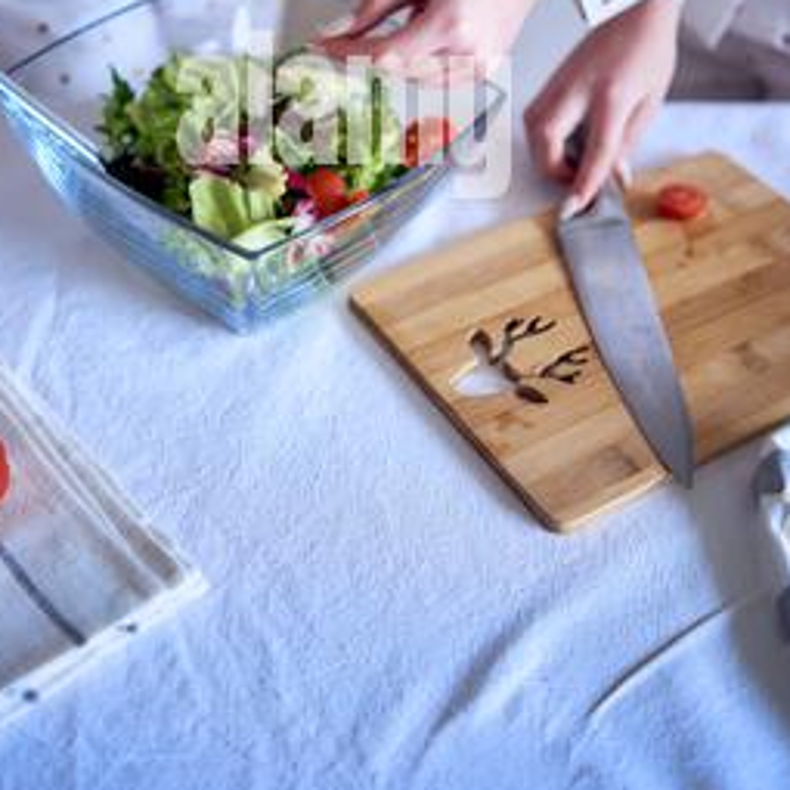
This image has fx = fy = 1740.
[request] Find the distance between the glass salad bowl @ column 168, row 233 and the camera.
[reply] about 0.92 metres
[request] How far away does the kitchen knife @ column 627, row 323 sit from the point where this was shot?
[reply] about 0.93 metres
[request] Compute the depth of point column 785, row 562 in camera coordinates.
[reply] about 0.81 metres
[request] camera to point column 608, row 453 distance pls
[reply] about 0.86 metres
